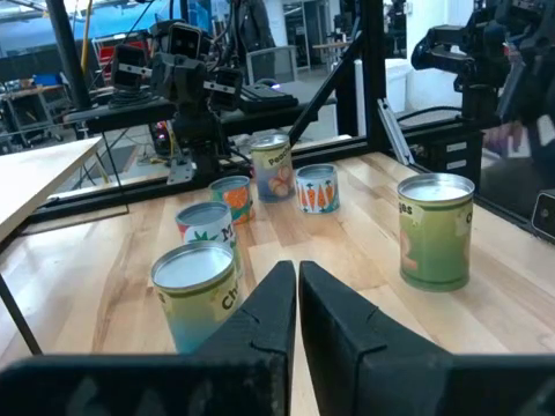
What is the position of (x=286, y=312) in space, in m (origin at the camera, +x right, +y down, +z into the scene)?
(0.002, 0.020, 0.072)

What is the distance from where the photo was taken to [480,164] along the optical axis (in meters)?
0.854

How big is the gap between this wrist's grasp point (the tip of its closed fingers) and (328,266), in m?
0.339

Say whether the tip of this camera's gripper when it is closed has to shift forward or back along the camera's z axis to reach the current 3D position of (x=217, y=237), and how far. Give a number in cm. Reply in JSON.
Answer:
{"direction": "forward", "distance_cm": 30.0}

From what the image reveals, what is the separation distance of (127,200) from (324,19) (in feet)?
11.173

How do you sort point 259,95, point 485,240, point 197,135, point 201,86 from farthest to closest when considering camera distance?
point 259,95 > point 197,135 > point 201,86 > point 485,240

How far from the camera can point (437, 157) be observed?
821 millimetres

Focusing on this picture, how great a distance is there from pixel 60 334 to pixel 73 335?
1.8 cm

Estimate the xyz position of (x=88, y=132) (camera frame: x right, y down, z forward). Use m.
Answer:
(-0.560, -0.224, 1.082)

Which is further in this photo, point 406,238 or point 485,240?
point 485,240

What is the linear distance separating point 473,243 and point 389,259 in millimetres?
101

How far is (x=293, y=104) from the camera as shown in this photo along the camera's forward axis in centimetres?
110.7

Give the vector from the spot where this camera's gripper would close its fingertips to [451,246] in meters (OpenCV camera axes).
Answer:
(0.158, 0.016, 0.248)

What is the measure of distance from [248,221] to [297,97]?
0.691m

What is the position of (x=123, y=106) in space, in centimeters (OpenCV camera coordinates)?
(-45.3, -29.7, 107.8)

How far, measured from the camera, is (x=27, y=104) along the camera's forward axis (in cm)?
419.9

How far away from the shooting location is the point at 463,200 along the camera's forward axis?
33.9 cm

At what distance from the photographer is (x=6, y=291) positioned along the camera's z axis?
288mm

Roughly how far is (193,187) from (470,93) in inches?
24.18

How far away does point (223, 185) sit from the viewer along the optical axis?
1.929 feet

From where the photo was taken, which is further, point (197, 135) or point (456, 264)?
point (197, 135)

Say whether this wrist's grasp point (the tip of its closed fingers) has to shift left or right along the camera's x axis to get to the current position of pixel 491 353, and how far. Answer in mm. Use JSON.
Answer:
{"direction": "right", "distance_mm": 163}

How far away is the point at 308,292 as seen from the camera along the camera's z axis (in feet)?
0.283

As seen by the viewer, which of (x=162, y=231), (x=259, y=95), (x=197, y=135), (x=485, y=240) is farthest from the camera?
(x=259, y=95)

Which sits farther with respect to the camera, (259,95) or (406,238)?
(259,95)

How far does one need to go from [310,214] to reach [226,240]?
18.9cm

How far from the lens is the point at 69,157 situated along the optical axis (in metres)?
0.504
